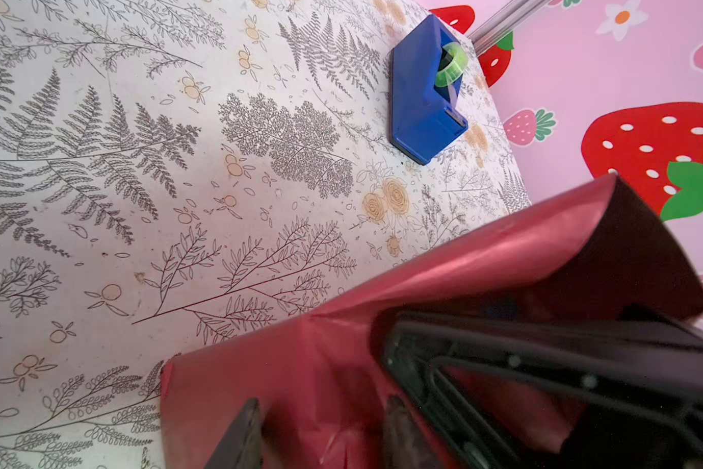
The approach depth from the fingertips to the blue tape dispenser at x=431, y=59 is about 0.349 m.
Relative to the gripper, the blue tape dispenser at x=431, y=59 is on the right.
